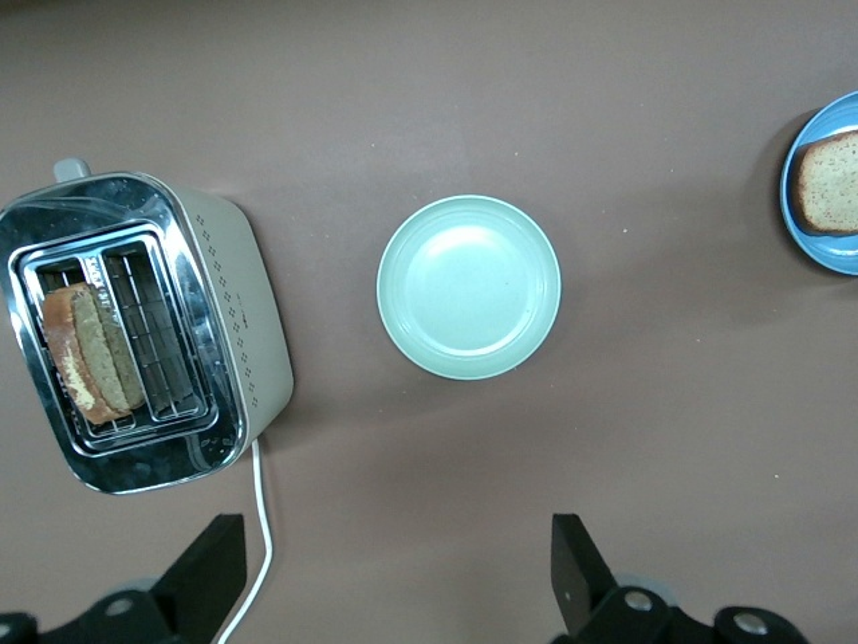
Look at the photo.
(1) Can you estimate how wide the plate @ (469, 271) actually is?
Options: 14 centimeters | 20 centimeters
Solution: 20 centimeters
(2) how big is the slice @ (87, 345) lengthwise
Options: 10 centimeters | 35 centimeters | 19 centimeters | 66 centimeters
Solution: 10 centimeters
(3) camera to the slice @ (87, 345) distance pls
Options: 24 centimeters | 37 centimeters
Solution: 37 centimeters
(4) How far away from the viewer does the toaster @ (170, 254) sit?
Options: 61 centimeters | 39 centimeters | 25 centimeters
Solution: 39 centimeters
(5) Please compute the straight-line distance between the toaster @ (170, 254) and the slice @ (87, 345).
Options: 9 centimeters | 1 centimeter | 5 centimeters | 2 centimeters
Solution: 9 centimeters
